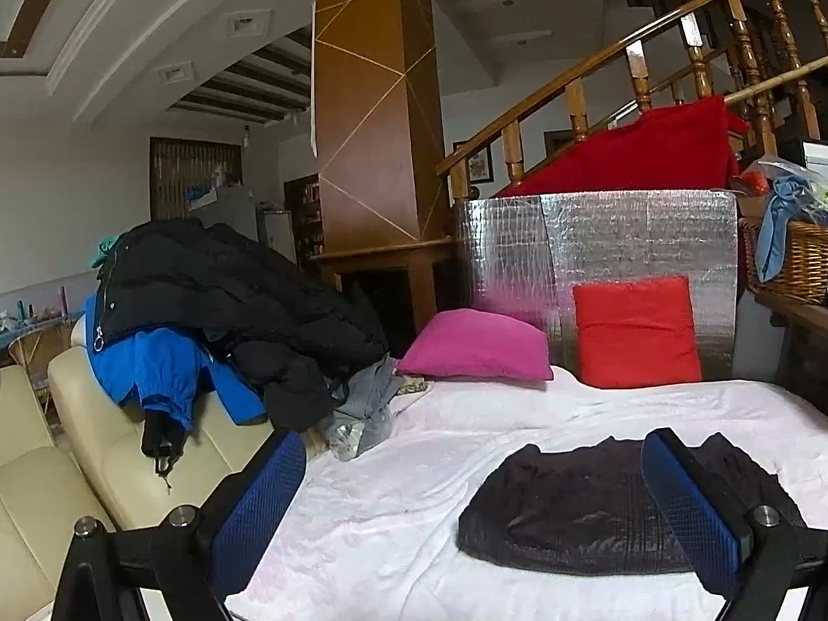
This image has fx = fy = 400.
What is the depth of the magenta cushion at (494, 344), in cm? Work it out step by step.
Physical size ≈ 35.8 cm
Endpoints: (414, 340), (547, 347)
Size in pixels = √((547 - 414)² + (347 - 340)²) = 133 px
Distance = focal length × physical size / size in pixels = 400 × 35.8 / 133 = 107.7 cm
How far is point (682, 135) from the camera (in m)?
1.12
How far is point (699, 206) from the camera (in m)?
1.12
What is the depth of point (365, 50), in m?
1.11
